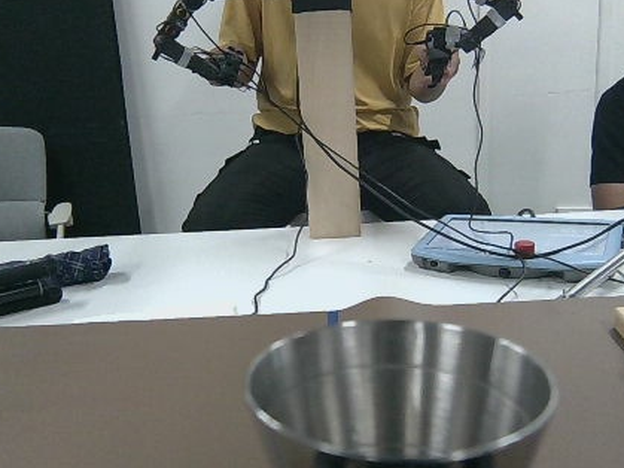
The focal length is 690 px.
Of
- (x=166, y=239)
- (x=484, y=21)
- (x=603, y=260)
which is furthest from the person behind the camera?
(x=166, y=239)

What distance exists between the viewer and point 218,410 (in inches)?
19.40

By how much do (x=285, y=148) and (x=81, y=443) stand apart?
3.880 ft

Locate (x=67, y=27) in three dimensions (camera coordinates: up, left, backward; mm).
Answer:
(671, 793, -2278)

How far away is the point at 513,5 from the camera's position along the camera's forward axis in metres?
1.113

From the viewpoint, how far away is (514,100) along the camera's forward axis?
8.042ft

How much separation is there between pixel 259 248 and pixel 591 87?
171.1 centimetres

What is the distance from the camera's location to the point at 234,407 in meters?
0.493

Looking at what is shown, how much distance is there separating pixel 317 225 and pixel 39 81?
4.871 feet

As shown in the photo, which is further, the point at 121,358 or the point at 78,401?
the point at 121,358

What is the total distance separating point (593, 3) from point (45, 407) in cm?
237.0

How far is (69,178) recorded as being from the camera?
2398mm

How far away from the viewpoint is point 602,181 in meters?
1.482

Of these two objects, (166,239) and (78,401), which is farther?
(166,239)

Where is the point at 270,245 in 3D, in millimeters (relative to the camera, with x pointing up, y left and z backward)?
(-20, 75, -1249)

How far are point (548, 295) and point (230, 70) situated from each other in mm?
860

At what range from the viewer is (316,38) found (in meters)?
1.170

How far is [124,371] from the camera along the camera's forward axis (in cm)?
56.1

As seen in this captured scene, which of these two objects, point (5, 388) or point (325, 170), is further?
point (325, 170)

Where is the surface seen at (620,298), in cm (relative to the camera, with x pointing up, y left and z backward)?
(-6.0, -28.4, -62.8)

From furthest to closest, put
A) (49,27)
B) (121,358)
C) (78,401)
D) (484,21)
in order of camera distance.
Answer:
(49,27) → (484,21) → (121,358) → (78,401)

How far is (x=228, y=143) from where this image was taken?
251.6 cm

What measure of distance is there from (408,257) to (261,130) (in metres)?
0.716
